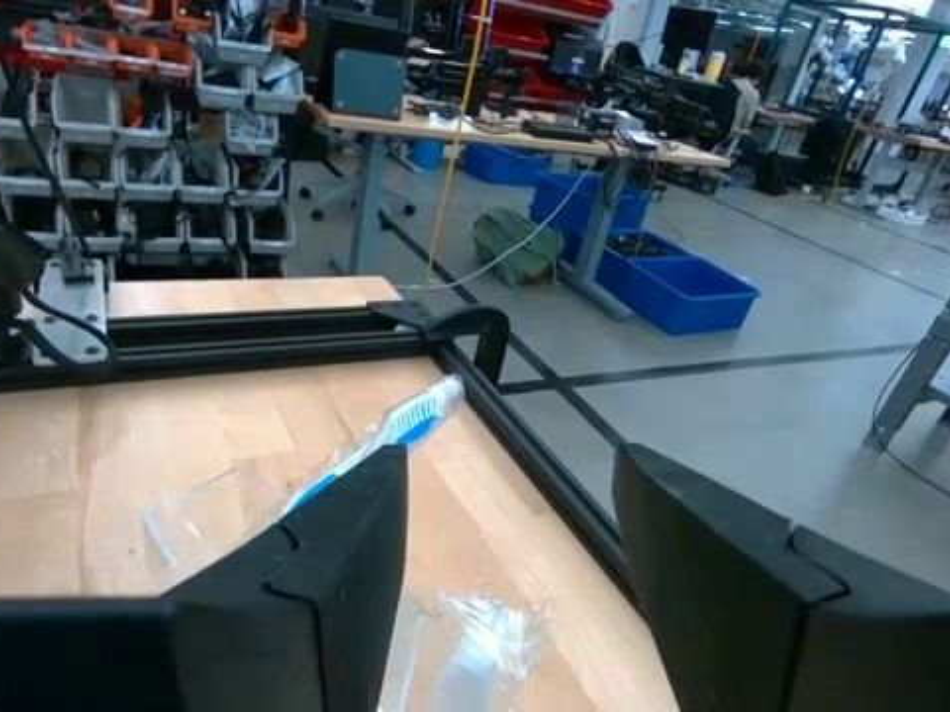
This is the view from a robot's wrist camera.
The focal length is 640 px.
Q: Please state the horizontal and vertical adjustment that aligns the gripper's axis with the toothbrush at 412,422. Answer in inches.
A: To center the toothbrush at 412,422 on the tool axis, the gripper moves 1.0 inches left and 2.6 inches down.
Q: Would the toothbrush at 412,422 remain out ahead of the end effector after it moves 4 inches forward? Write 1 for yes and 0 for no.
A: 1
